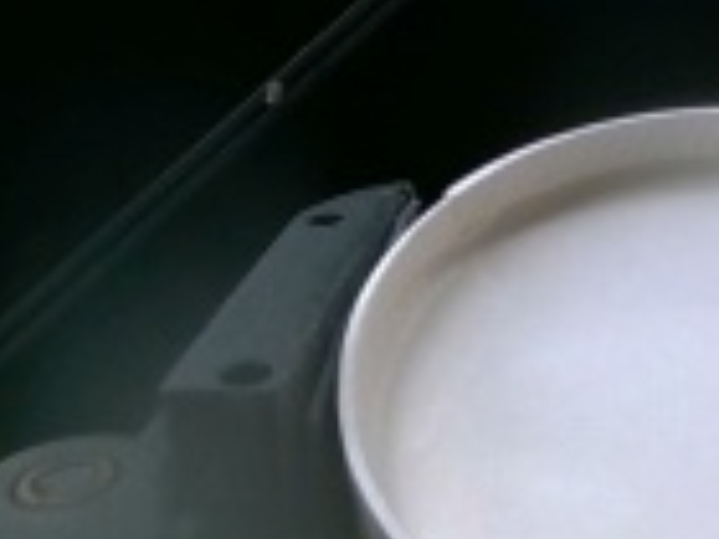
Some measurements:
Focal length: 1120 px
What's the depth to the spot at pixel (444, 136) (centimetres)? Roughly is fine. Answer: 136 cm.
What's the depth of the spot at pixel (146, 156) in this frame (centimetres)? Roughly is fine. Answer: 130 cm.
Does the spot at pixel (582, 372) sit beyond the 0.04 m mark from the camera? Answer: Yes.
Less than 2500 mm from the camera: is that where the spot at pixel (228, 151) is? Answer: Yes.
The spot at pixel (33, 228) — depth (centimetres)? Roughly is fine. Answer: 129 cm.
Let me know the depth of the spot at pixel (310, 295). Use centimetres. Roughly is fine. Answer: 9 cm.
